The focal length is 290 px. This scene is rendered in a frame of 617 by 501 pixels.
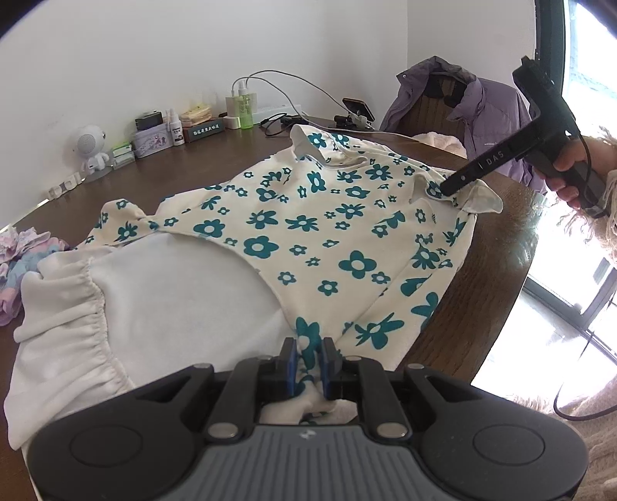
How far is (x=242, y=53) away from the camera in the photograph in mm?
598

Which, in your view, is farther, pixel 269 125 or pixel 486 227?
pixel 269 125

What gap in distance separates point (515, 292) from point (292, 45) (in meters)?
0.894

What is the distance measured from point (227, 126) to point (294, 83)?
0.302 m

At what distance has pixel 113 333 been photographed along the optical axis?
0.175 m

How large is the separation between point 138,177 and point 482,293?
0.552 meters

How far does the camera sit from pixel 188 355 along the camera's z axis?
0.542 feet

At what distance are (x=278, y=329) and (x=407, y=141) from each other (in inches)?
19.57

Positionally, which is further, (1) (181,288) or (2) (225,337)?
(1) (181,288)

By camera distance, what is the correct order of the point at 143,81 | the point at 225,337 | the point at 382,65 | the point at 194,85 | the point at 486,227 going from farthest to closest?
the point at 382,65 > the point at 194,85 > the point at 143,81 > the point at 486,227 > the point at 225,337

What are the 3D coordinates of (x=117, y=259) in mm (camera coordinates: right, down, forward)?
(-175, -19, 221)

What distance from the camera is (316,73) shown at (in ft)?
2.522

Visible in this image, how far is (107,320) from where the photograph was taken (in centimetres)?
18.2

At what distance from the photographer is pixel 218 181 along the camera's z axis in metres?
0.373

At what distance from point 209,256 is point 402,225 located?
0.173 metres

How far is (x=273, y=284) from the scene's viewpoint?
203 mm

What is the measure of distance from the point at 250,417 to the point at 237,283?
153mm

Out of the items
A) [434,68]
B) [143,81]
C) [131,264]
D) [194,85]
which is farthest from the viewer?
[434,68]

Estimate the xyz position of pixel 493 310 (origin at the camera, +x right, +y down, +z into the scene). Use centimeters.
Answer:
(14.2, 2.3, 18.6)

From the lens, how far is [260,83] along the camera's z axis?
0.683 meters

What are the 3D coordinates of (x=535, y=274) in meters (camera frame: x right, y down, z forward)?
(1.087, -0.028, 1.059)

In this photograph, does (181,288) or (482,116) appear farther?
(482,116)

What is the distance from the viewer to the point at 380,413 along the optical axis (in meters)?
0.067
